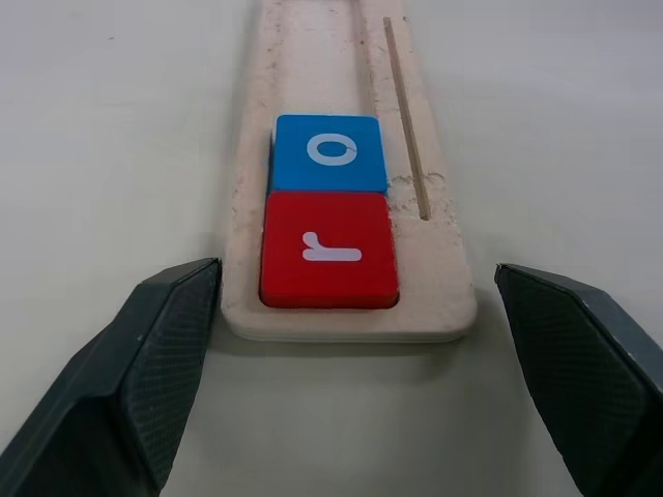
**Question:** How far is the spot at pixel (x=174, y=273) from me, looking through this camera? Roughly is fine. Answer in a sentence.
**Answer:** The range from the camera to the spot at pixel (x=174, y=273) is 80 millimetres.

**Question:** Which of the spot at pixel (x=637, y=396) or the tray at (x=312, y=62) is the shorter distance from the camera? Answer in a sentence. If it isn't there, say "unknown".
**Answer:** Of the spot at pixel (x=637, y=396) and the tray at (x=312, y=62), the camera is closer to the spot at pixel (x=637, y=396).

**Question:** So how far is the spot at pixel (x=467, y=240) from the spot at pixel (x=258, y=377)? Roughly is fine. Answer in a sentence.
**Answer:** The distance from the spot at pixel (x=467, y=240) to the spot at pixel (x=258, y=377) is 69 millimetres.

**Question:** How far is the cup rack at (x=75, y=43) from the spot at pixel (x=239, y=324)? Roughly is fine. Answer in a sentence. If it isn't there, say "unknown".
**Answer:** unknown

